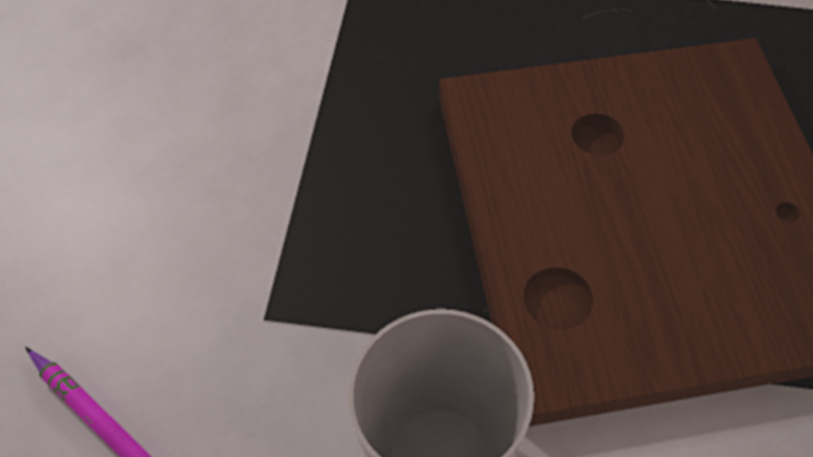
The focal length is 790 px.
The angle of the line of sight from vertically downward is 32 deg.
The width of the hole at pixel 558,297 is 28 mm.
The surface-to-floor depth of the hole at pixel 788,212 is 4 mm.
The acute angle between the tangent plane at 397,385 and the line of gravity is 9 deg.
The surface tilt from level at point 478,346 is 87 deg.
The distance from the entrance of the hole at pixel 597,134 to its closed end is 9 mm.
